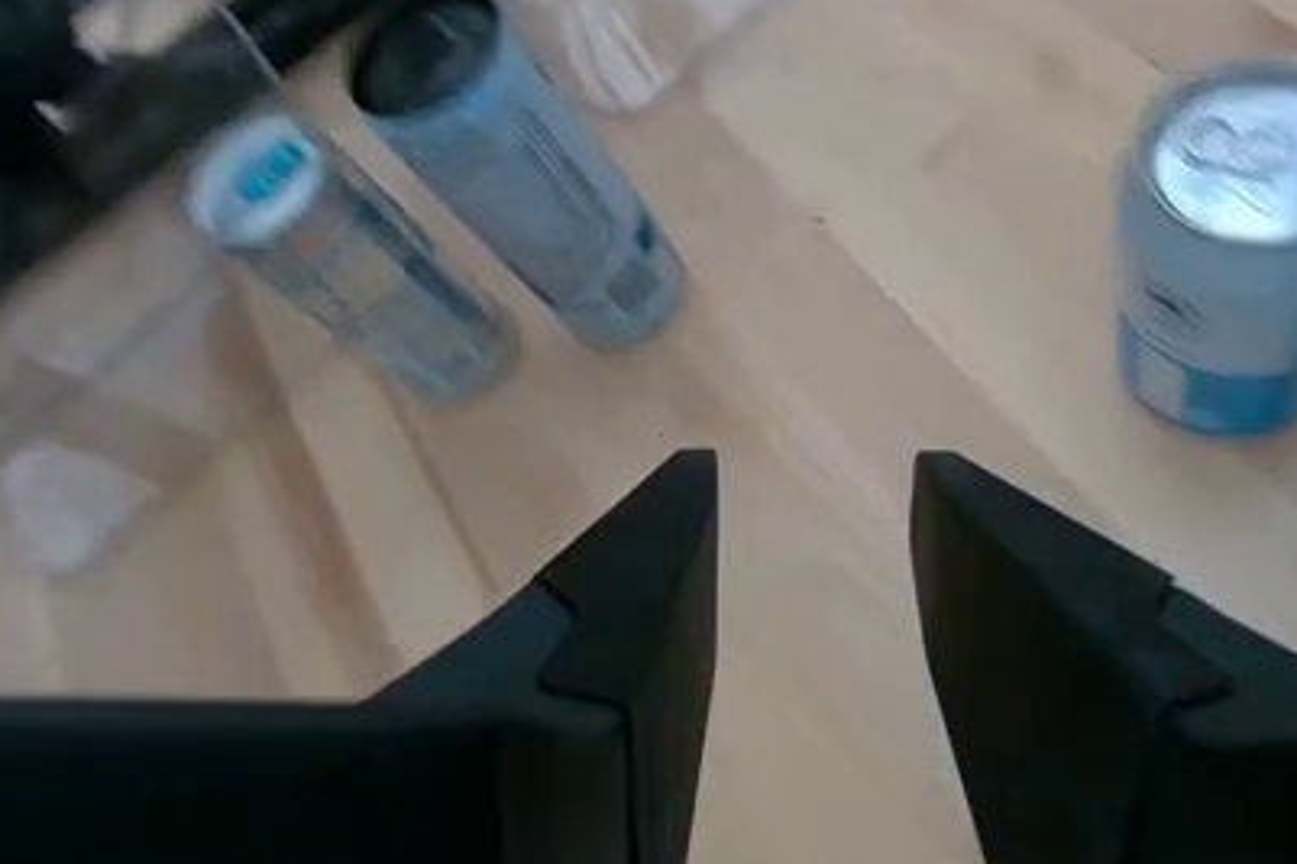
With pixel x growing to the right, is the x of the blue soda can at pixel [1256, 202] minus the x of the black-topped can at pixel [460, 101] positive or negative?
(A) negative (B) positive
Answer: (B)
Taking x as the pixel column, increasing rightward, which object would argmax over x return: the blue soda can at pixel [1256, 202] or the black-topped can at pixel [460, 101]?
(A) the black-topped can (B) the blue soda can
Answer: (B)
